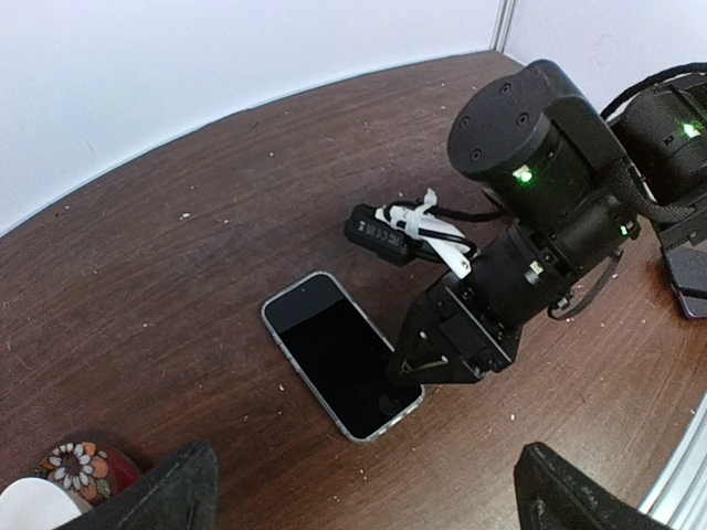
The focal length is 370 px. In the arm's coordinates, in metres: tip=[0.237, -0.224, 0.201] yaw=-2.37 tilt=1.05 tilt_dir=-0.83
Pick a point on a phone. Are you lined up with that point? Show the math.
Phone: at (327, 337)
Where the gripper would land, going straight down: (356, 495)
Offset right in the image ≈ -0.025 m
Offset up in the image ≈ 0.129 m
Image right, in the arm's axes = (cos(yaw), sin(yaw)) = (cos(-2.37), sin(-2.37)) = (-0.717, -0.697)
Image up, in the arm's axes = (-sin(yaw), cos(yaw)) = (0.697, -0.717)
Move = offset right × image right + offset up × image up = -0.025 × (-0.717, -0.697) + 0.129 × (0.697, -0.717) = (0.108, -0.075) m
New position = tip + move = (0.237, -0.224) + (0.108, -0.075) = (0.345, -0.299) m
Length of the move = √(0.108² + (-0.075)²) = 0.131 m
Lined up (within 0.02 m)? 0.131 ≥ 0.02, so no
